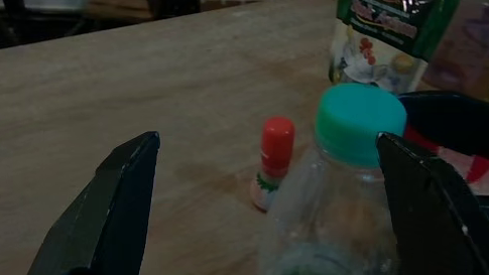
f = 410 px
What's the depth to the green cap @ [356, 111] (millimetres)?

146 millimetres

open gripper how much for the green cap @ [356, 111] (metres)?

0.030 metres

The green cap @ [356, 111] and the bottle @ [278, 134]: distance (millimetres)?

208 millimetres

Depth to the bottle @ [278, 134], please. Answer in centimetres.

35.3 centimetres

